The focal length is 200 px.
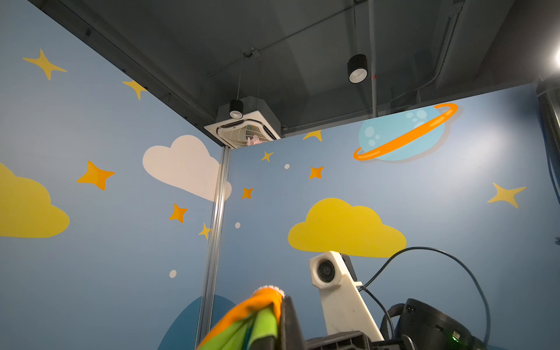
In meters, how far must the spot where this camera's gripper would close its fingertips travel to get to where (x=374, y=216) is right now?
0.574

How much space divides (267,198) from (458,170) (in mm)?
580

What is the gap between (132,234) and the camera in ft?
1.778

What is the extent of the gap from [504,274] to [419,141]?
1.166 feet

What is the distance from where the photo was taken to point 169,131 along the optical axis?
2.139ft

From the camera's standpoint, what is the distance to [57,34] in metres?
0.434

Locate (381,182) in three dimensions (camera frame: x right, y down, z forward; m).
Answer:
(0.322, -0.024, 0.599)

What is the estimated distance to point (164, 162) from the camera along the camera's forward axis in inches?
24.86

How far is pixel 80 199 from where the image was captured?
0.449 m

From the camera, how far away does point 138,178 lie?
56.2 cm

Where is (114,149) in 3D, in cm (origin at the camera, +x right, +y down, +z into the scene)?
(-42.5, -10.4, 51.3)

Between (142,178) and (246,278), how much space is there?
458 mm

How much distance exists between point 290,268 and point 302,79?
2.482m

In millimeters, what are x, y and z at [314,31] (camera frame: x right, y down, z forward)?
(397, -1538, 2013)

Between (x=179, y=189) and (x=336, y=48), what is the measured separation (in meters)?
2.314

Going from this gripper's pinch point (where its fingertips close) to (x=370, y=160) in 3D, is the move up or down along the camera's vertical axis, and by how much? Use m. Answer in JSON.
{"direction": "up", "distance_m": 0.143}

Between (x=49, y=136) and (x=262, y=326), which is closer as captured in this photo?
(x=262, y=326)

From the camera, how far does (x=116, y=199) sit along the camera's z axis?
0.513 m

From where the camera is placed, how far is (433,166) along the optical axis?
1.813ft

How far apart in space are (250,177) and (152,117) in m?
0.381

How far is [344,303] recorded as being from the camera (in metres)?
0.200

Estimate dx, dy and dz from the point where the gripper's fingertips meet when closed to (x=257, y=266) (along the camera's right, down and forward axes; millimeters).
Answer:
(-66, 202, 611)

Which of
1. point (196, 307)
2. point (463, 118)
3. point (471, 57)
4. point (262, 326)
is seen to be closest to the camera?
point (262, 326)

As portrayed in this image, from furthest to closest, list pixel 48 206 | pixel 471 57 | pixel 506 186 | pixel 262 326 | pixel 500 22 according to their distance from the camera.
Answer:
pixel 471 57 > pixel 500 22 > pixel 506 186 > pixel 48 206 > pixel 262 326

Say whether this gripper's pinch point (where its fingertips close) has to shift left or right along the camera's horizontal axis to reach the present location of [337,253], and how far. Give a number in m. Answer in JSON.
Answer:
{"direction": "right", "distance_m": 0.070}

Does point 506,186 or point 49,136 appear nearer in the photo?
point 49,136

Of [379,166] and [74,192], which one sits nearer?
[74,192]
